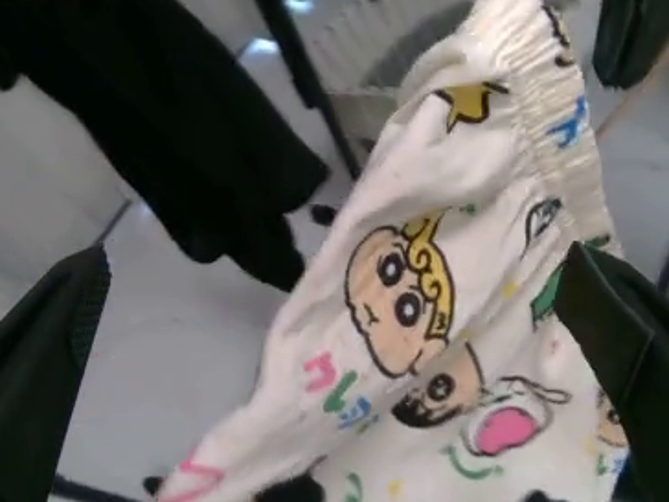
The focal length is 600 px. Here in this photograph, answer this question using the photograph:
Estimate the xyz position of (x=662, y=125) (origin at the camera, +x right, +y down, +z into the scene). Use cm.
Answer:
(66.9, -25.4, 127.8)

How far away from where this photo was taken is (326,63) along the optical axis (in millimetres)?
1163

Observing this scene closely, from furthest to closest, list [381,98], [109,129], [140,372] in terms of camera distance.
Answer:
[140,372], [381,98], [109,129]

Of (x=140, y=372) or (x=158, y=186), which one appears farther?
(x=140, y=372)

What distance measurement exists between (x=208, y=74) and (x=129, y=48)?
92 millimetres

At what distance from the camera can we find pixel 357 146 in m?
1.155

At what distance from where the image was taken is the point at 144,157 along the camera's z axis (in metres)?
0.746

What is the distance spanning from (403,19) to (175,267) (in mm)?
820

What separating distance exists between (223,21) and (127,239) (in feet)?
2.353

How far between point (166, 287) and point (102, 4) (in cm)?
102.0

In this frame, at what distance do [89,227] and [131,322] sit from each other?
13.35 inches

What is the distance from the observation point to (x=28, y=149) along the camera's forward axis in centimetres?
144.9

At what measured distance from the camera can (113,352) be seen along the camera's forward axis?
1.460 m

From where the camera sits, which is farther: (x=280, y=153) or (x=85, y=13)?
(x=280, y=153)

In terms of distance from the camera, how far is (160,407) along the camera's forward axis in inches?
52.53

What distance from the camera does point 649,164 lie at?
1239mm

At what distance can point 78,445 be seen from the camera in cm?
133.7

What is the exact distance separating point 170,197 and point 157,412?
709 mm

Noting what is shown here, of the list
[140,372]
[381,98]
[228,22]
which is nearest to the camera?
[381,98]

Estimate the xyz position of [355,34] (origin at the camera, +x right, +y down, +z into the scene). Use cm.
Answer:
(3.9, -41.5, 116.6)

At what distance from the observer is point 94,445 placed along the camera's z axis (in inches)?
52.38

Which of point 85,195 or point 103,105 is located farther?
point 85,195

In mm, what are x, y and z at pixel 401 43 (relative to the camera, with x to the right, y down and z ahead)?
(135, -424, 1251)
